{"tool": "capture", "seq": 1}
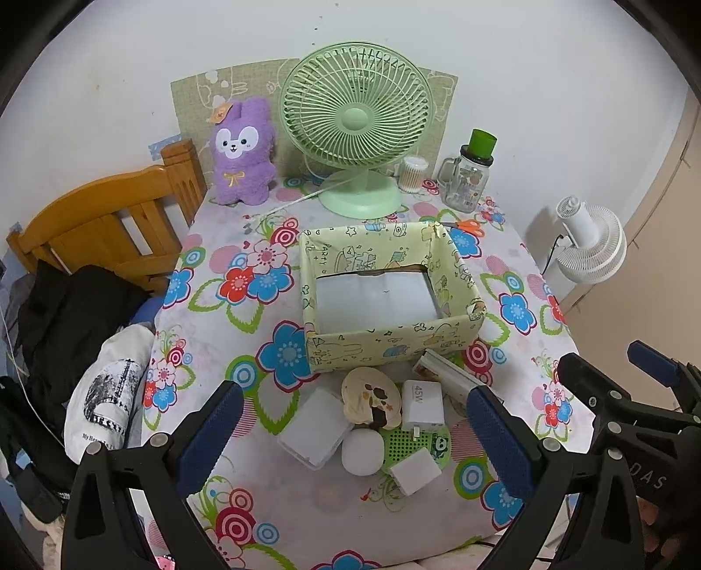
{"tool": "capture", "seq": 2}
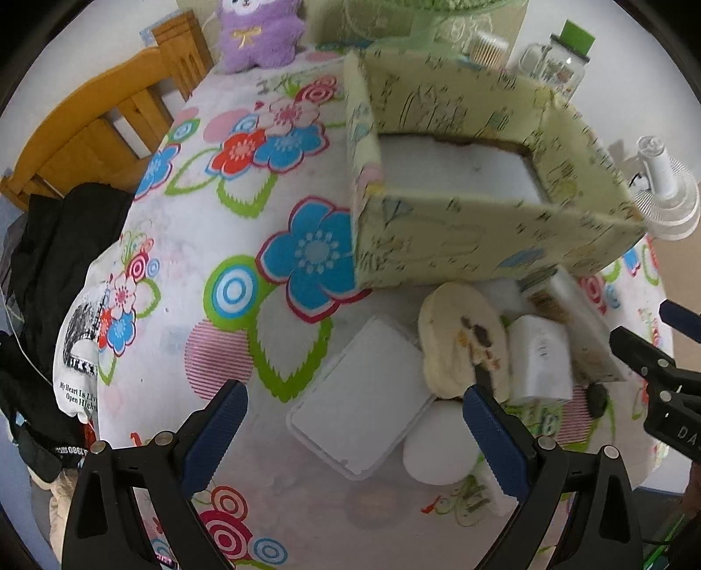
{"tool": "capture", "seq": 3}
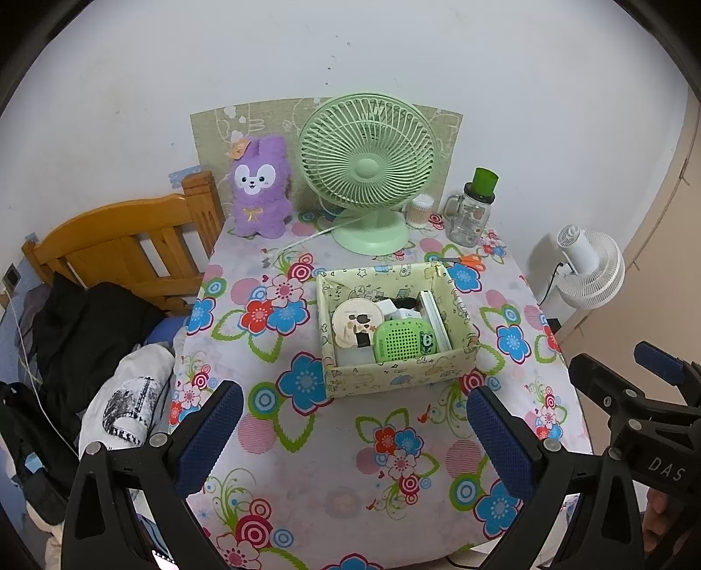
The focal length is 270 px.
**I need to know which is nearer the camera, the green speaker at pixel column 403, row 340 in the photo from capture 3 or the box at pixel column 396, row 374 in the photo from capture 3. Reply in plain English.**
The box.

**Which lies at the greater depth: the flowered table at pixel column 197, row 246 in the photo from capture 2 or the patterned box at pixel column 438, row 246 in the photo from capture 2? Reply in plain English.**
The more distant is the flowered table.

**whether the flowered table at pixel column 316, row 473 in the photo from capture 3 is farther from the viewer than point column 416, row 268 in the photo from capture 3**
No

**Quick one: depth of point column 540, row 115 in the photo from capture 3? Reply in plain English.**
It's about 42.3 cm away.

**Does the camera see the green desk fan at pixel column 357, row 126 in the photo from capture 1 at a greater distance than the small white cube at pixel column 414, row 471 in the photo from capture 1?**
Yes

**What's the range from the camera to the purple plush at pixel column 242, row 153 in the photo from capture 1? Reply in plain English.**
Close to 41.2 cm.

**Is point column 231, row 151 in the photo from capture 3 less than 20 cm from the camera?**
No

